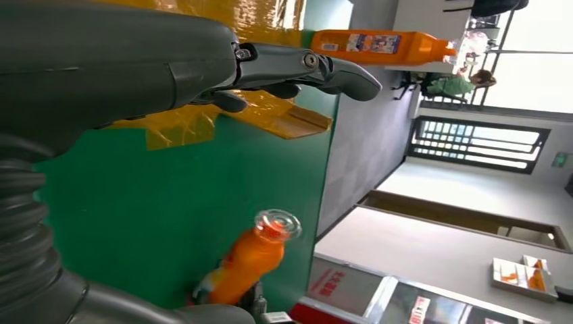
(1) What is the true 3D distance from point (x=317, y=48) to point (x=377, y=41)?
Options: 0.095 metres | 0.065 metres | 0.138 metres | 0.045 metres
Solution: 0.138 metres
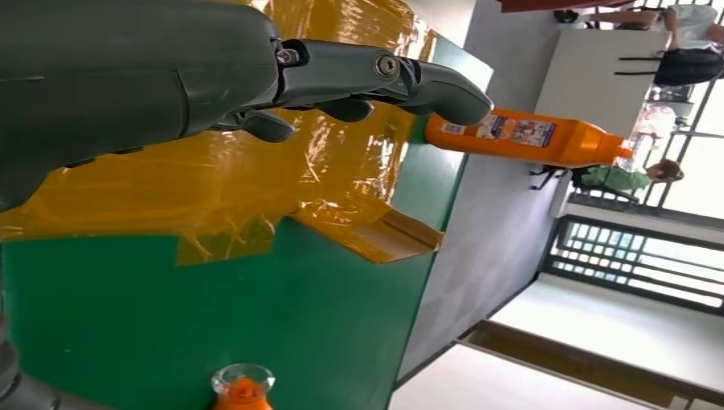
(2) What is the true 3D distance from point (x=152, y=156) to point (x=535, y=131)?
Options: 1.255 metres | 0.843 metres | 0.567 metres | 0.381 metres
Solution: 0.567 metres
